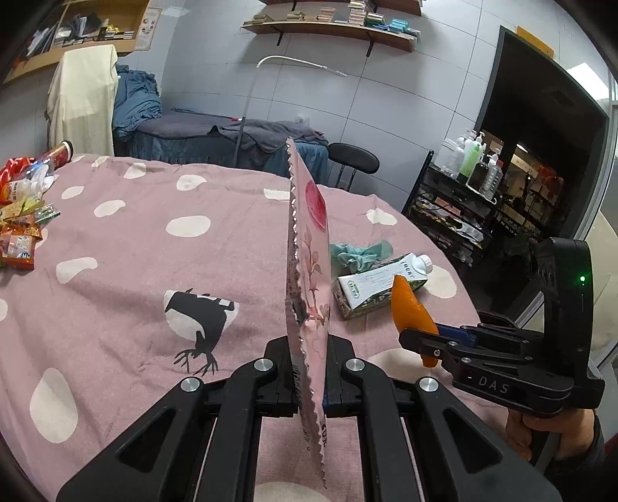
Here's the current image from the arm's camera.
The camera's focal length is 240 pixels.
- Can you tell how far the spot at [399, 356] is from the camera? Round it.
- Close to 9 in.
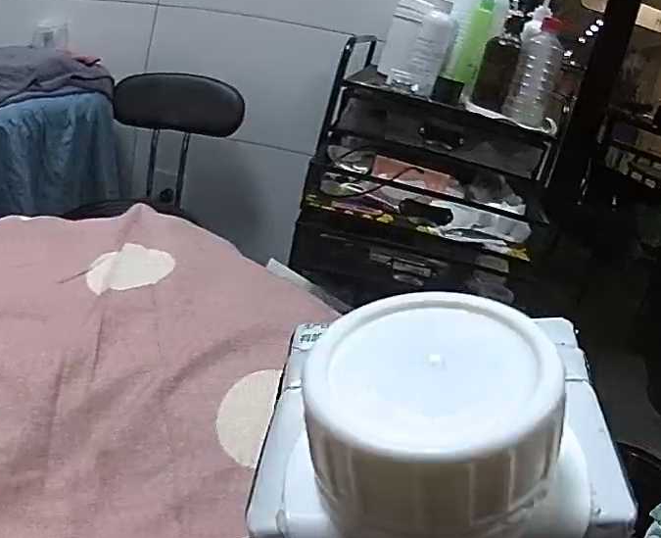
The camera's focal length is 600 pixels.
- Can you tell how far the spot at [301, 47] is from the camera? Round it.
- Close to 52 in.
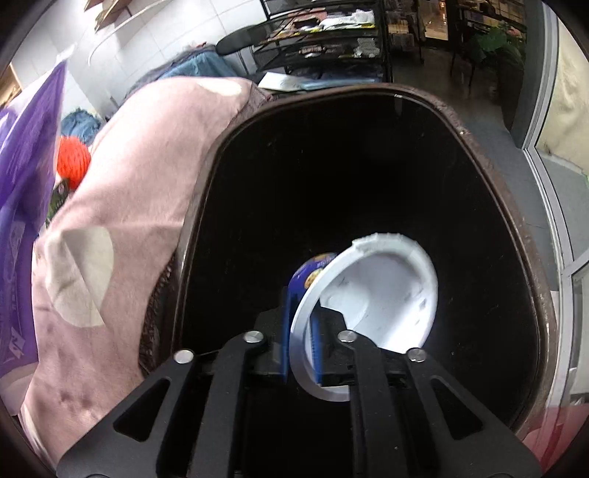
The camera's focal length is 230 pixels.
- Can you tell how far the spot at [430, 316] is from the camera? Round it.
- Close to 4 in.
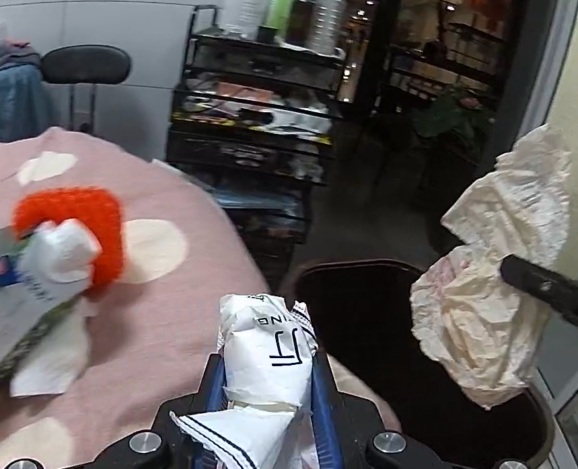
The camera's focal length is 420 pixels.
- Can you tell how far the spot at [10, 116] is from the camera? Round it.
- Close to 36 in.
